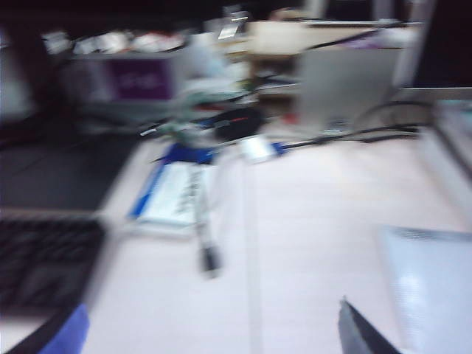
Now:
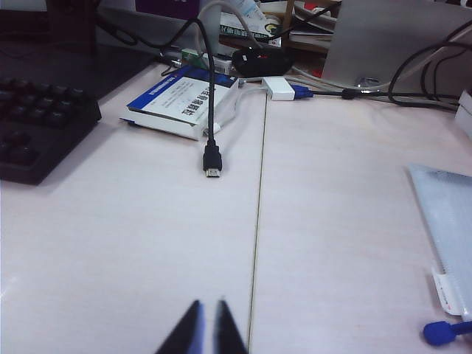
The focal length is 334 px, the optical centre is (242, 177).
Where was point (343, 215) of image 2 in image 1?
[325, 295]
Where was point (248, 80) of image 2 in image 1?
[226, 144]
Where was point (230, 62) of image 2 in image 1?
[206, 131]
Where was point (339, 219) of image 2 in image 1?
[323, 301]
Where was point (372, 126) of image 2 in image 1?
[344, 176]
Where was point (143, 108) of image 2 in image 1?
[140, 214]
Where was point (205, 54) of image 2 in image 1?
[182, 127]
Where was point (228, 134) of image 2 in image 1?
[216, 221]
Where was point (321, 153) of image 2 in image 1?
[302, 223]
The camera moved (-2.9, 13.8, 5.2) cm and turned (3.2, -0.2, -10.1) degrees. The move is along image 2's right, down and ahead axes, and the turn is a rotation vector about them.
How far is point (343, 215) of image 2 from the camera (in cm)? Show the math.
In image 1: (325, 295)
Lens distortion: small
Without the rotation = (325, 295) rotated by (-3.2, 0.2, 10.1) degrees = (304, 330)
Parallax in y = 330 − 215 = 115 px
Pixels from centre = 330 − 177 = 153 px
Depth = (focal length × move down − pixels from centre × move ahead) / parallax = (334 × 13.8 − 153 × 5.2) / 115 = (4609.2 − 795.6) / 115 = 3813.6 / 115 = 33.2 cm
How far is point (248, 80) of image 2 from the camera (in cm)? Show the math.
In image 1: (226, 144)
Lens distortion: small
Without the rotation = (226, 144) rotated by (-3.2, 0.2, 10.1) degrees = (232, 160)
Parallax in y = 160 − 80 = 80 px
Pixels from centre = 160 − 177 = -17 px
Depth = (focal length × move down − pixels from centre × move ahead) / parallax = (334 × 13.8 − (-17) × 5.2) / 80 = (4609.2 − (-88.4)) / 80 = 4697.6 / 80 = 58.7 cm
